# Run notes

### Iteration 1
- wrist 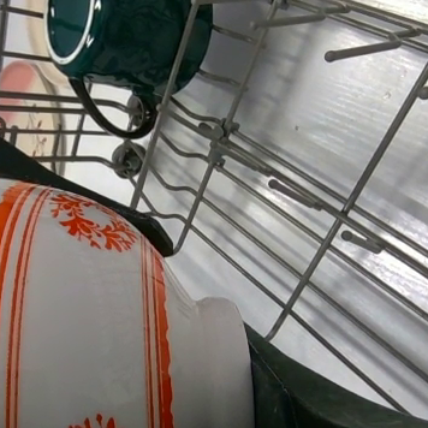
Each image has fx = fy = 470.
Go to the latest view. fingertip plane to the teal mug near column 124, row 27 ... 211 millimetres.

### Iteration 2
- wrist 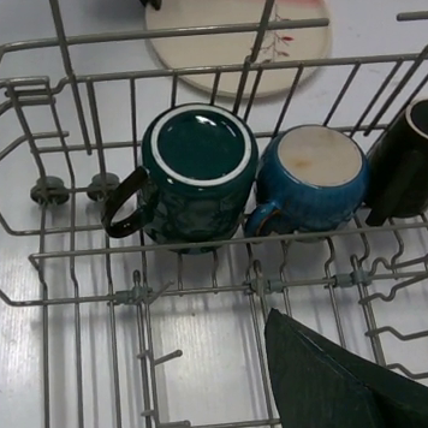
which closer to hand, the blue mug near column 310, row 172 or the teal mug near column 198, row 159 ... The teal mug.
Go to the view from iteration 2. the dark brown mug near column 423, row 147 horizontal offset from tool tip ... 208 millimetres right.
